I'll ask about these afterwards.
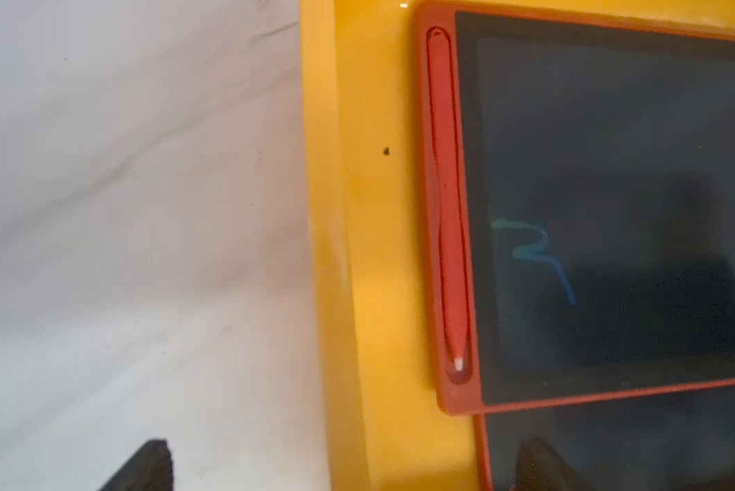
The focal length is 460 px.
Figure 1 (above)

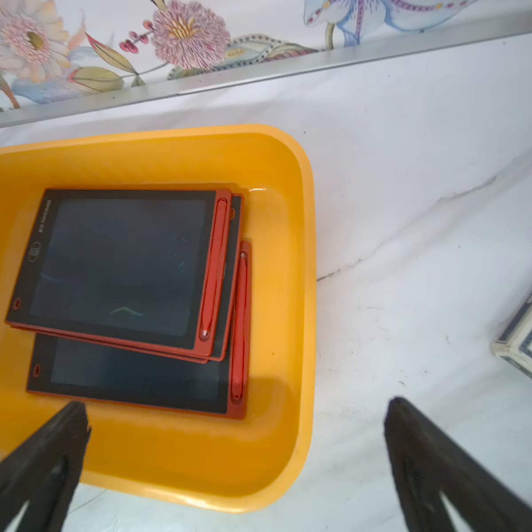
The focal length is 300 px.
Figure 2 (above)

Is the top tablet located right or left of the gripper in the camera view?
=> left
